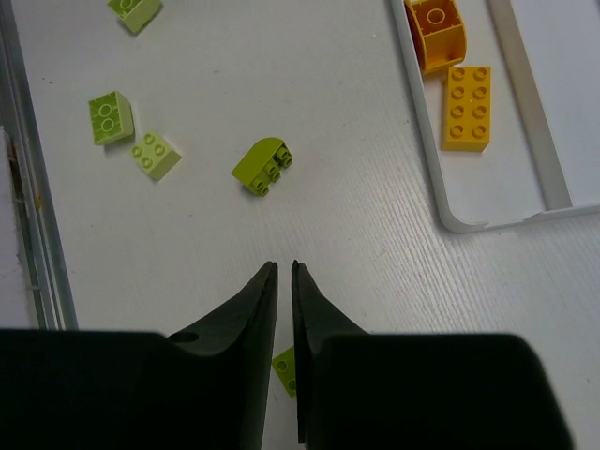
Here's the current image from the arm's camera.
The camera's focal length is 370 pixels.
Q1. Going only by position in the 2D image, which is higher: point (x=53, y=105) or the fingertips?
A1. point (x=53, y=105)

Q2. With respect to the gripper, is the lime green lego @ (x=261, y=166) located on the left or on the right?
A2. left

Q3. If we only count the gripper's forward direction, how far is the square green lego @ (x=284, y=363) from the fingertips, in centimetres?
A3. 1.6 cm

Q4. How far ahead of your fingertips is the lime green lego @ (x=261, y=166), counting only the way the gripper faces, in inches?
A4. 5.7 in

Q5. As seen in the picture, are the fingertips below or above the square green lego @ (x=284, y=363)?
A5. above

